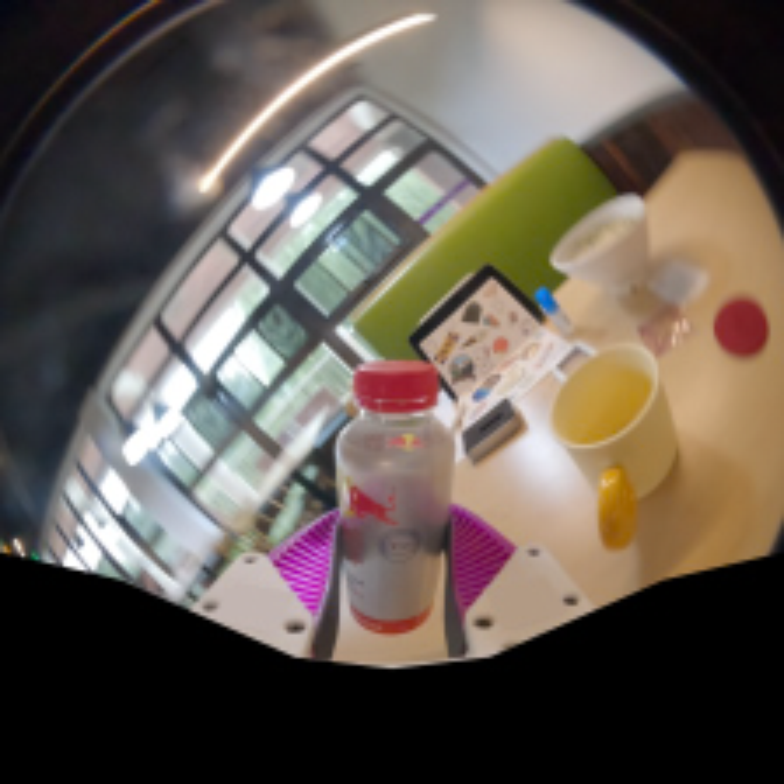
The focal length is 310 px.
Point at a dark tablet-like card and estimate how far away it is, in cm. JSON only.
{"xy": [477, 334], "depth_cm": 58.6}
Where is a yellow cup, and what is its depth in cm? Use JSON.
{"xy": [614, 418], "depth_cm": 20.1}
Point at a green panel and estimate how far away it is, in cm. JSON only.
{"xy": [509, 225], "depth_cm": 96.6}
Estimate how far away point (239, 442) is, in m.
3.020
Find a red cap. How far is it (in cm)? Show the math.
Position in the image: (400, 390)
Opposite edges: (355, 386), (439, 386)
Apparent span = 439 - 355 = 84 px
True span ≈ 2.9 cm
Distance from the camera = focal length × true span / apparent span = 310 × 2.9 / 84 = 10.7 cm
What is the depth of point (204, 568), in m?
2.419
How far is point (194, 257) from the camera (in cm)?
244.8
